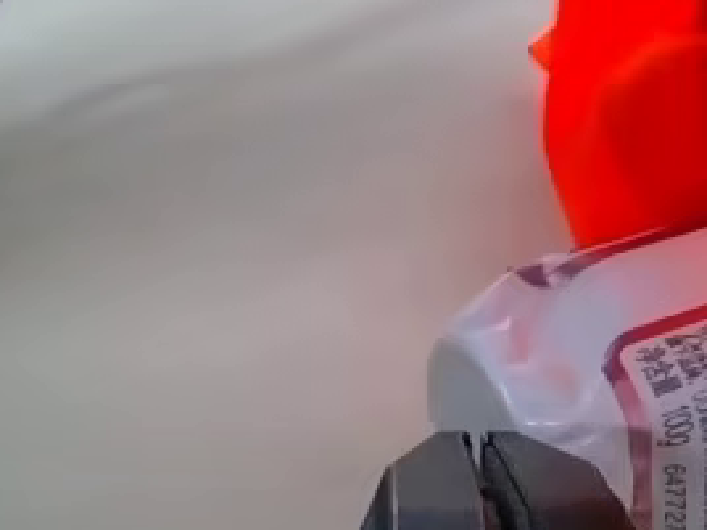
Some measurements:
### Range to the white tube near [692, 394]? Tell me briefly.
Looking through the camera, the white tube near [692, 394] is about 10.6 centimeters away.

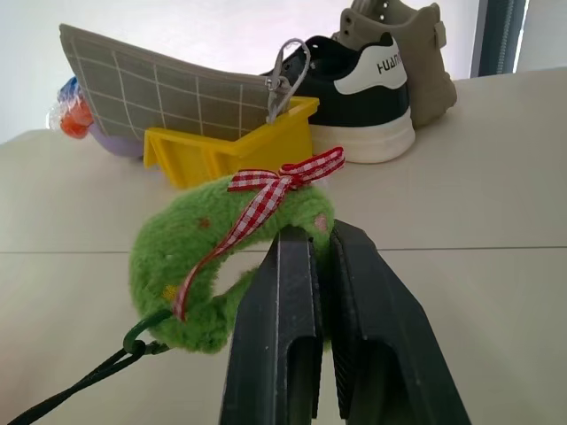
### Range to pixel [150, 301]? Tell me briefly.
Looking through the camera, pixel [150, 301] is about 9.9 centimeters away.

